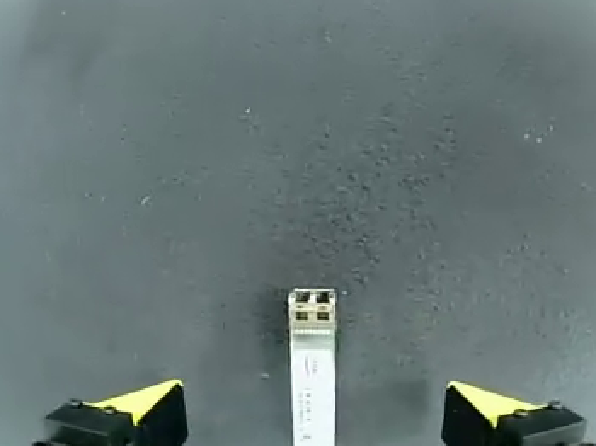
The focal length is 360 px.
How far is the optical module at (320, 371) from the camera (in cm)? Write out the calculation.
True span: about 1.3 cm
Edges: (292, 371), (336, 371)
Apparent span = 336 - 292 = 44 px
Depth = focal length * true span / apparent span = 360 * 1.3 / 44 = 10.6 cm
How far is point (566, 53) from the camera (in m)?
0.10
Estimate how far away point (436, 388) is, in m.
0.11
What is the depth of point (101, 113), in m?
0.11
